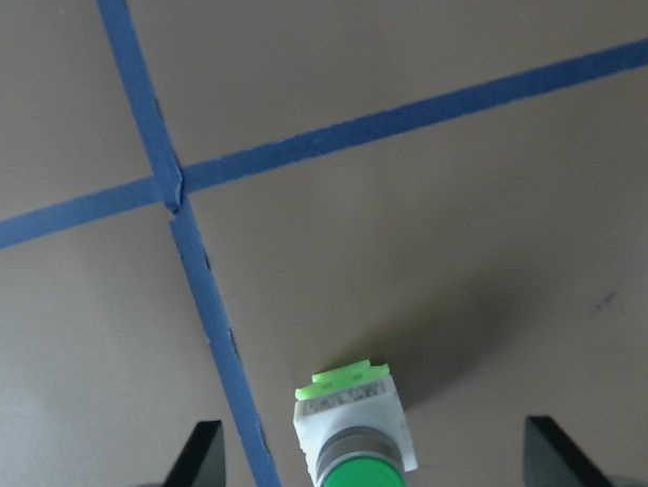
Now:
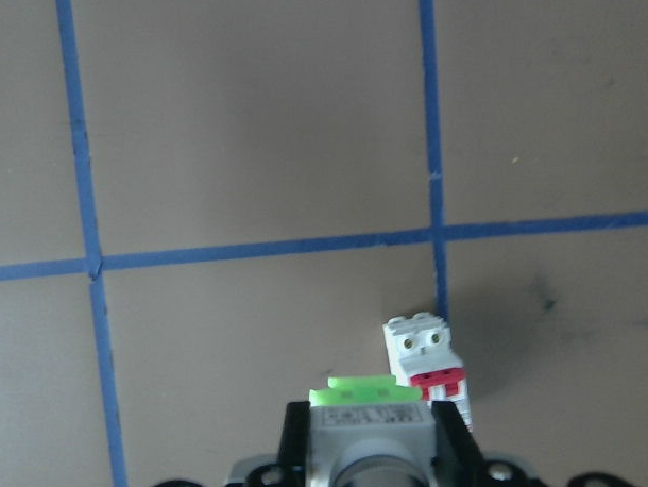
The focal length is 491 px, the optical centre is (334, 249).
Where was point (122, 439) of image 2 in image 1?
[277, 471]
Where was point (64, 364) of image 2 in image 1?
[156, 367]
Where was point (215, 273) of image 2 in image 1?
[383, 161]
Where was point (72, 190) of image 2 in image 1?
[105, 57]
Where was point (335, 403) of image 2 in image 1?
moved
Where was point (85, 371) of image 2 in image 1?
[194, 372]
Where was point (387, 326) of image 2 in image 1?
out of view
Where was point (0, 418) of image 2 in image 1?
[72, 474]
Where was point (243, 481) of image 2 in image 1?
on the gripper
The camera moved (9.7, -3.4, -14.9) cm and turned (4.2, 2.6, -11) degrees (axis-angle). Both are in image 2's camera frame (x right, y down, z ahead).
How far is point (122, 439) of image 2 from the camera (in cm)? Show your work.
In image 1: (277, 471)
Lens distortion: small
With the camera's turn undone = (277, 471) rotated by (-4.2, -2.6, 11) degrees = (205, 500)
Shift in x = 205 - 122 = 83 px
Pixels from centre = 205 - 334 = -129 px
Depth = (focal length · move right - pixels from centre · move ahead) / shift = (491 · 9.7 - (-129) · (-14.9)) / 83 = (4762.7 - 1922.1) / 83 = 2840.6 / 83 = 34.2 cm
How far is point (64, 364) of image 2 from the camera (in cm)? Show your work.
In image 1: (156, 367)
Lens distortion: small
With the camera's turn undone = (156, 367) rotated by (-4.2, -2.6, 11) degrees = (103, 368)
Shift in x = 103 - 64 = 39 px
Pixels from centre = 103 - 334 = -231 px
Depth = (focal length · move right - pixels from centre · move ahead) / shift = (491 · 9.7 - (-231) · (-14.9)) / 39 = (4762.7 - 3441.9) / 39 = 1320.8 / 39 = 33.9 cm
